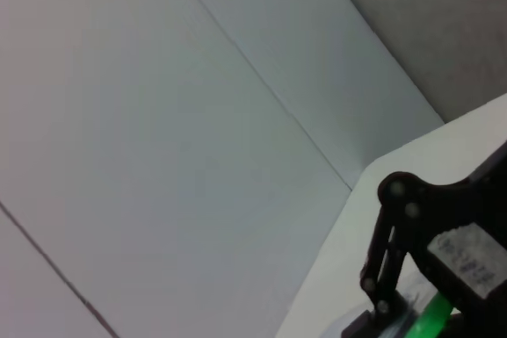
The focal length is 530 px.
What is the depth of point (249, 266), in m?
0.558
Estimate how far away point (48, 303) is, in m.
0.423
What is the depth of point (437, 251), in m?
0.173
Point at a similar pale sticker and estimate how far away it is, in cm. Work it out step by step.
Position in the image: (467, 257)
Edge pixels: (457, 276), (491, 237)
Size in pixels = √((491 - 457)² + (276 - 237)²) = 52 px
True size ≈ 1.7 cm
Distance = focal length × true size / size in pixels = 530 × 1.7 / 52 = 17.3 cm
